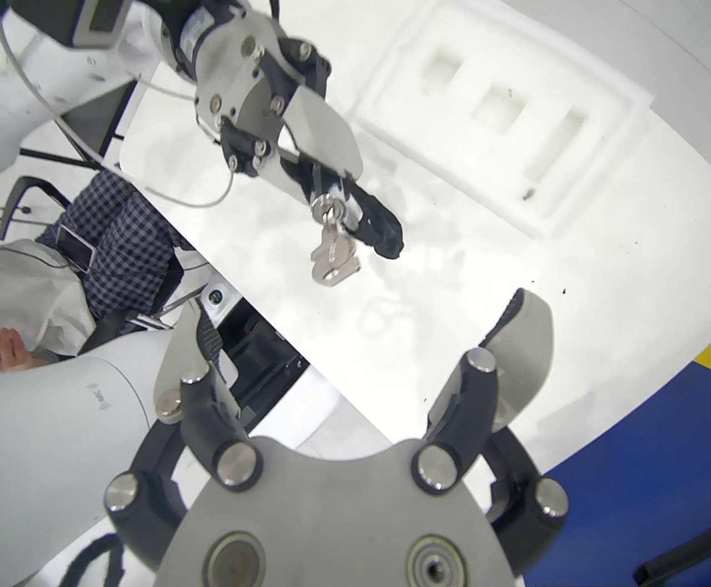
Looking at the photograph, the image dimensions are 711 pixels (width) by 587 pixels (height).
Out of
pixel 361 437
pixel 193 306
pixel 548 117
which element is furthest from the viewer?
pixel 361 437

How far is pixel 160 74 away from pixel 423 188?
56.8 centimetres

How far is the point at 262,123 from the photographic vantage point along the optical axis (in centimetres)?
17.4

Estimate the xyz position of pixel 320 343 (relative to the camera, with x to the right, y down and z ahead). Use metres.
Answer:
(-0.048, 0.106, 0.472)

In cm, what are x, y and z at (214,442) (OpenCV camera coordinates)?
(-3.2, 3.9, 6.3)

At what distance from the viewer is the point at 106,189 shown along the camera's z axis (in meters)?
0.675

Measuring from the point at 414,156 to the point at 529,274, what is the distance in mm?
233

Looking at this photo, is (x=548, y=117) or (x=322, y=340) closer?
(x=548, y=117)

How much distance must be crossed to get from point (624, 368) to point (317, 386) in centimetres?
67.2

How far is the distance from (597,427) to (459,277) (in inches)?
12.04

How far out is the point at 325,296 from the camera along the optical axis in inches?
18.00

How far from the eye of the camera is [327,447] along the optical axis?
1.215 meters

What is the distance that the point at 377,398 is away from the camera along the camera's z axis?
0.455 meters

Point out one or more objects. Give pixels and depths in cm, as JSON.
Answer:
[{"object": "white foam tray", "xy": [500, 112], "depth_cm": 32.2}]

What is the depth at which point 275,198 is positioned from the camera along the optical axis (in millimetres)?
458

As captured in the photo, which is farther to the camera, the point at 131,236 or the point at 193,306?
the point at 131,236

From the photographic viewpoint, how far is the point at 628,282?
32.7cm

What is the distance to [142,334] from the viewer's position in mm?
427
